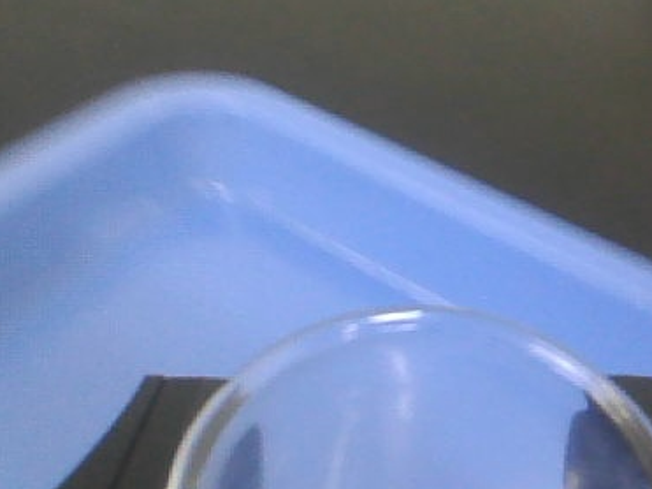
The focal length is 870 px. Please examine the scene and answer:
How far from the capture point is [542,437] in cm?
10.5

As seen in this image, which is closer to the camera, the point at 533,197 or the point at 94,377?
the point at 94,377

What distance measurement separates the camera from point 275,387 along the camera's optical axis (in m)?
0.105

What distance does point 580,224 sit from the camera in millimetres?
315

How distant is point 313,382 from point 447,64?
0.303 meters

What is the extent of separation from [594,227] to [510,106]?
0.079 meters

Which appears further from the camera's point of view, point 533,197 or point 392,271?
point 533,197

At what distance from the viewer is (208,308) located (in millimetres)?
279

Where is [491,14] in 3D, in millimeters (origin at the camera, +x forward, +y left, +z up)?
(426, -83, 115)

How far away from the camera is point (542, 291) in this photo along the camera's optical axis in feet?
0.801

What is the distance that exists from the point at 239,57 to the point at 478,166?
11.9cm

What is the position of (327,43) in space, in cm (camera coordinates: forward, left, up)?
(39.7, -0.1, 9.2)

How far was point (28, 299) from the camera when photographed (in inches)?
10.70

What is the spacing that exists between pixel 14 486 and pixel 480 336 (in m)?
0.167

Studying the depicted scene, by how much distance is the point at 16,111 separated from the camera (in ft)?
1.124

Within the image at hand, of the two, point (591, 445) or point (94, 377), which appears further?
point (94, 377)

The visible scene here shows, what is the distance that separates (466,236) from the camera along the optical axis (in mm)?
252

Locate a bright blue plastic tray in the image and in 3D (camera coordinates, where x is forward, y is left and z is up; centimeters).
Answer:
[206, 111], at (28.9, 3.9, 4.4)
